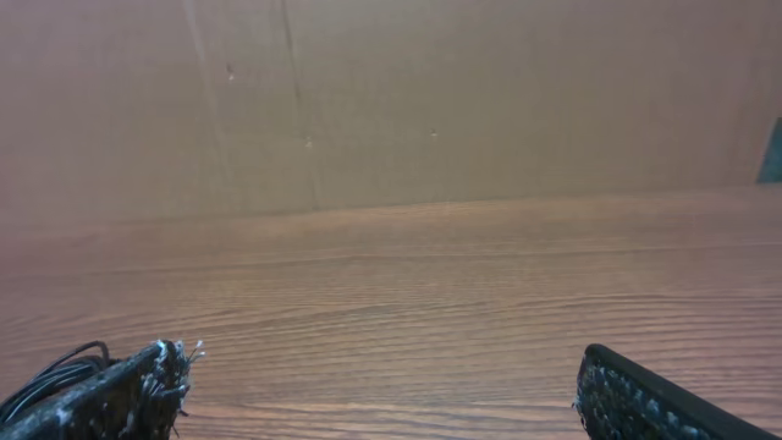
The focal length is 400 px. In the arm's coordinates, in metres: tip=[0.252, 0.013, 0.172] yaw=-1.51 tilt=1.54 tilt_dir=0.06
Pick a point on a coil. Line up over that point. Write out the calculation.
Coil: at (55, 374)
Spot straight below the gripper: below the picture
Gap right in the picture ≈ -0.316 m
Gap up in the picture ≈ 0.181 m
Picture right, in the arm's axes = (cos(yaw), sin(yaw)) = (cos(-1.51), sin(-1.51)) = (0.061, -0.998)
Picture up, in the arm's axes = (-sin(yaw), cos(yaw)) = (0.998, 0.061)
Move = gap right * picture right + gap up * picture up = -0.316 * (0.061, -0.998) + 0.181 * (0.998, 0.061) = (0.161, 0.326) m
New position = tip + move = (0.252, 0.013) + (0.161, 0.326) = (0.413, 0.339) m
Length of the move = sqrt(0.161^2 + 0.326^2) = 0.364 m
Lined up to begin with (within 0.02 m)? 0.364 >= 0.02, so no
